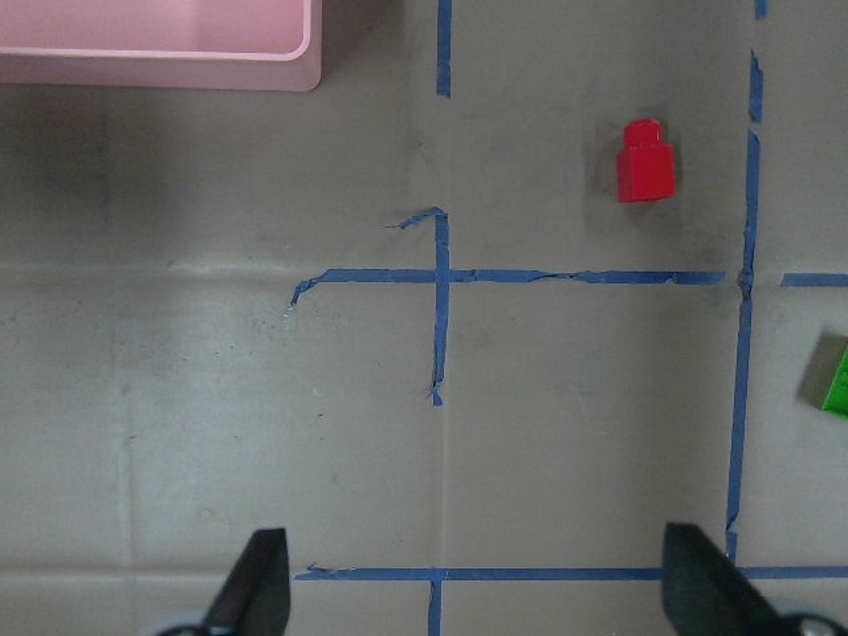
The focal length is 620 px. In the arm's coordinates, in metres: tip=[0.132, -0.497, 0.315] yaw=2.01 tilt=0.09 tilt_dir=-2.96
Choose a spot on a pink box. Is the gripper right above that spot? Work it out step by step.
Pink box: pixel (172, 27)
Spot straight below the gripper: (434, 381)
Error right in the image ~ -0.189 m
Error up in the image ~ 0.269 m
Image right, in the arm's axes = (cos(yaw), sin(yaw)) = (cos(2.01), sin(2.01)) = (-0.425, 0.905)
Image up, in the arm's axes = (-sin(yaw), cos(yaw)) = (-0.905, -0.425)
Move = error right * image right + error up * image up = -0.189 * (-0.425, 0.905) + 0.269 * (-0.905, -0.425) = (-0.163, -0.285) m
Goal = tip + move = (0.132, -0.497) + (-0.163, -0.285) = (-0.031, -0.782) m
Length of the move = sqrt((-0.163)**2 + (-0.285)**2) = 0.328 m
Lined up (within 0.02 m)? 0.328 >= 0.02, so no
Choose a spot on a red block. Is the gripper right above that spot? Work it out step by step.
Red block: pixel (645, 159)
Spot straight below the gripper: (434, 381)
Error right in the image ~ 0.153 m
Error up in the image ~ 0.161 m
Image right, in the arm's axes = (cos(yaw), sin(yaw)) = (cos(2.01), sin(2.01)) = (-0.425, 0.905)
Image up, in the arm's axes = (-sin(yaw), cos(yaw)) = (-0.905, -0.425)
Move = error right * image right + error up * image up = 0.153 * (-0.425, 0.905) + 0.161 * (-0.905, -0.425) = (-0.211, 0.070) m
Goal = tip + move = (0.132, -0.497) + (-0.211, 0.070) = (-0.079, -0.427) m
Length of the move = sqrt((-0.211)**2 + 0.070**2) = 0.222 m
Lined up (within 0.02 m)? 0.222 >= 0.02, so no
